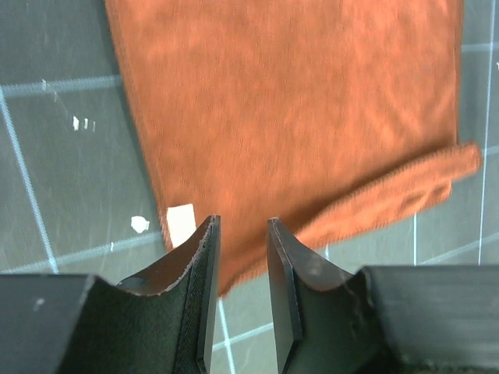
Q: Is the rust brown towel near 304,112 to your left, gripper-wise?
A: no
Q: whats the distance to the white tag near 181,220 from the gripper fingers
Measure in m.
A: 0.084 meters
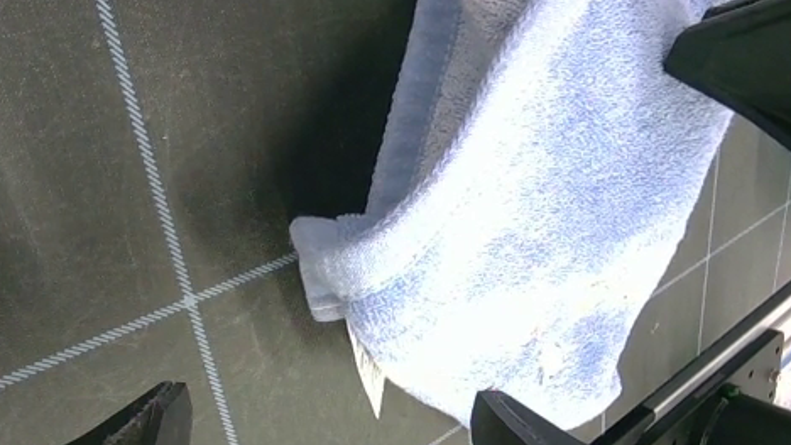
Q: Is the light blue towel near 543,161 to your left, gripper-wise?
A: no
